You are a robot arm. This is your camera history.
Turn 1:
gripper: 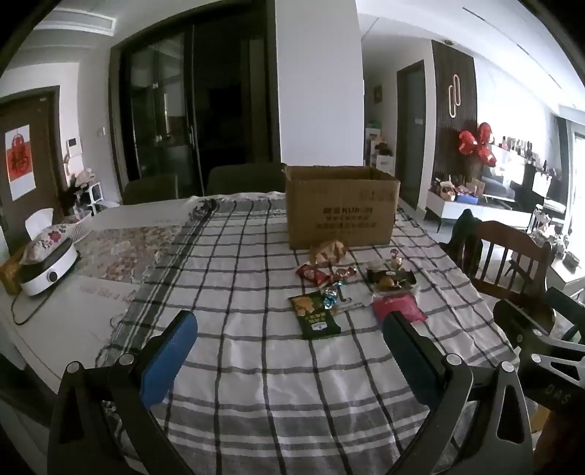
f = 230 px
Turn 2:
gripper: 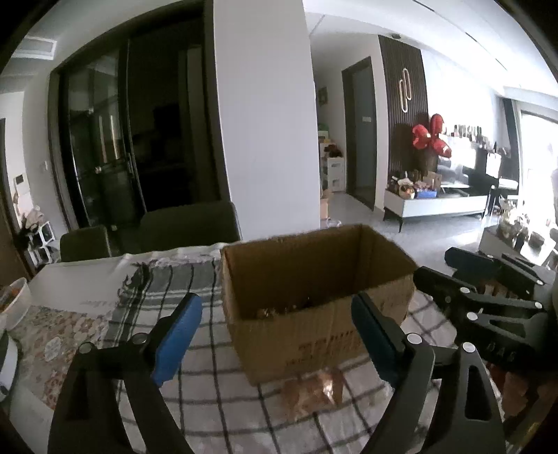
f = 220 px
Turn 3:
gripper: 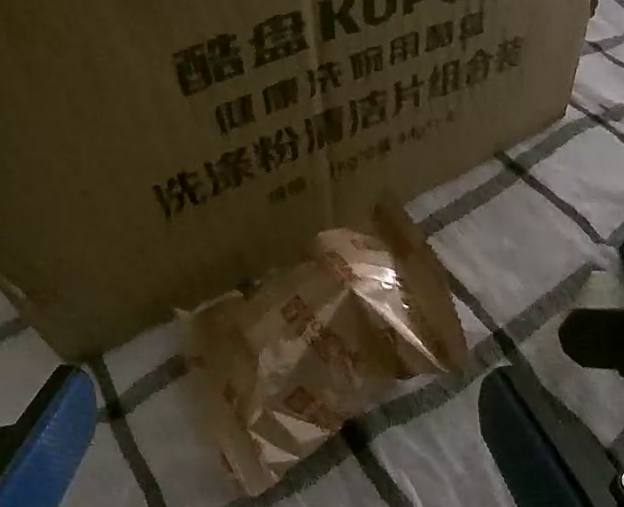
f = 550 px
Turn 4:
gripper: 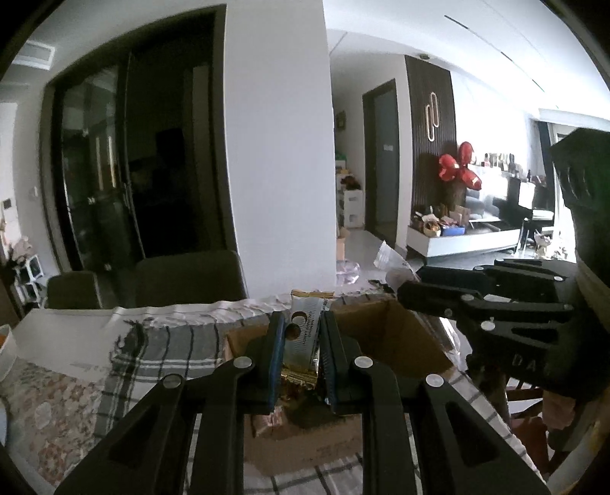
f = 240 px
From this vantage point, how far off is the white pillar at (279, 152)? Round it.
~115 centimetres
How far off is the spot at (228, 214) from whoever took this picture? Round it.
~123 centimetres
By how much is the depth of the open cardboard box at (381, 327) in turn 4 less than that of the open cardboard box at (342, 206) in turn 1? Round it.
10 centimetres
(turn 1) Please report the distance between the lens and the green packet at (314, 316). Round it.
~30 centimetres
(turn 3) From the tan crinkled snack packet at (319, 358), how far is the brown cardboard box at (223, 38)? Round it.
~8 centimetres
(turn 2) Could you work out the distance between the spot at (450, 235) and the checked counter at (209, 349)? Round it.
~271 centimetres
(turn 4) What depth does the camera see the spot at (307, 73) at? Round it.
~99 centimetres
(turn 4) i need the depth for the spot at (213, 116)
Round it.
~100 centimetres
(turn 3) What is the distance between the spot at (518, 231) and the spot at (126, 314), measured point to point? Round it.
~14 centimetres
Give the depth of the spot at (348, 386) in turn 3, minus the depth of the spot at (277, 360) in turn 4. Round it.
5 centimetres
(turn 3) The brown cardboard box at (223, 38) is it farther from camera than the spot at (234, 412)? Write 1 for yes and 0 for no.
0
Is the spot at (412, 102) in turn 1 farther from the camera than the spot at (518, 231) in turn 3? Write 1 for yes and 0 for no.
1
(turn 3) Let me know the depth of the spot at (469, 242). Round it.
~19 centimetres
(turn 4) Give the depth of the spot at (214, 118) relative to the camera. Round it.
~101 centimetres
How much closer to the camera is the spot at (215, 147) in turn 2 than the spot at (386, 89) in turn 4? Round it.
98 centimetres
